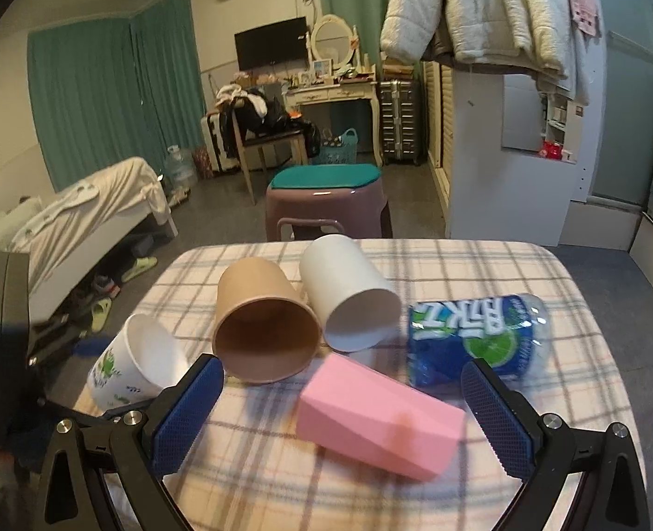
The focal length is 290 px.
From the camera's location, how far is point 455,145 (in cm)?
97.8

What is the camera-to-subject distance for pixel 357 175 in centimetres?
74.2

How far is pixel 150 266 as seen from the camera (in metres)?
1.430

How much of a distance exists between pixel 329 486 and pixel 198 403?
134 mm

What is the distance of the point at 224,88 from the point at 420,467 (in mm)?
2051

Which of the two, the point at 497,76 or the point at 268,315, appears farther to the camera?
the point at 497,76

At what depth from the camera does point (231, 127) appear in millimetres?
1596

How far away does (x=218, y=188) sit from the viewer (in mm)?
2376

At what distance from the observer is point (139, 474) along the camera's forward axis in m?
0.042

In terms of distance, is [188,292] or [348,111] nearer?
[188,292]

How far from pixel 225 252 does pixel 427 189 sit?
1.658 m

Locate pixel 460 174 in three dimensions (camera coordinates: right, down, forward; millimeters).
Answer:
(542, -377, 1041)

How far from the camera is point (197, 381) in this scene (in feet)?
0.283

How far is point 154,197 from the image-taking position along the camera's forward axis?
1.445 metres

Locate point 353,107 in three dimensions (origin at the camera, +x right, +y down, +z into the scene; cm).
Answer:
(20.7, -131.8, 212.8)

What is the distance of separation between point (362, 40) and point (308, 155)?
1333 millimetres
